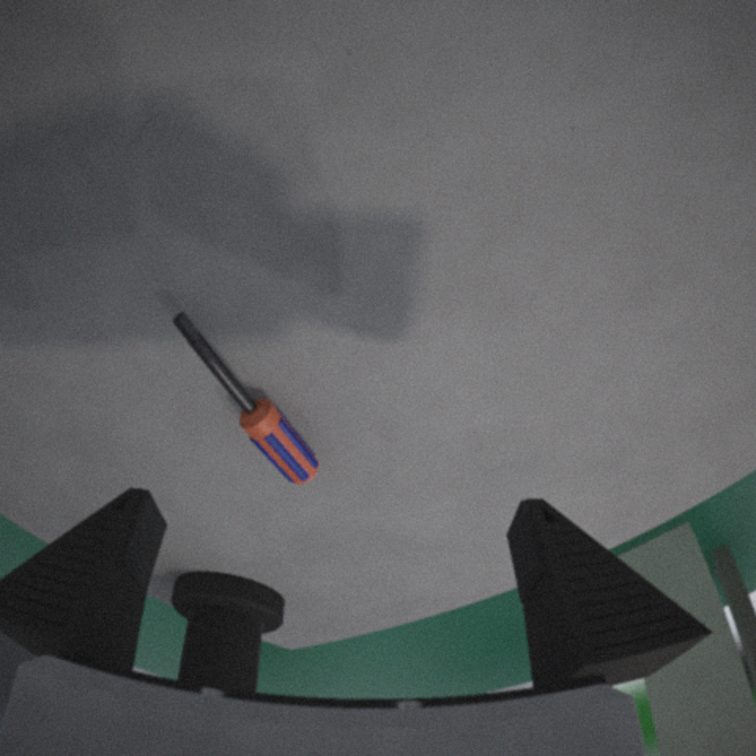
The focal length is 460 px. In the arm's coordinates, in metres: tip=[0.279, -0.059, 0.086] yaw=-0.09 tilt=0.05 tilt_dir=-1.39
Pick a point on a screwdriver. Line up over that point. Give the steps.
Screwdriver: pixel (257, 415)
Spot straight below the gripper: (340, 363)
Offset right in the picture ~ -0.032 m
Offset up in the picture ~ -0.015 m
Picture right, in the arm's axes = (cos(yaw), sin(yaw)) = (cos(-0.09), sin(-0.09)) = (0.996, -0.090)
Picture up, in the arm's axes = (-sin(yaw), cos(yaw)) = (0.090, 0.996)
Move = offset right * picture right + offset up * picture up = -0.032 * (0.996, -0.090) + (-0.015) * (0.090, 0.996) = (-0.033, -0.012) m
Target = tip + move = (0.279, -0.059) + (-0.033, -0.012) = (0.246, -0.071) m
Length of the move = sqrt((-0.033)**2 + (-0.012)**2) = 0.035 m
Lined up already (within 0.02 m)? 0.035 >= 0.02, so no
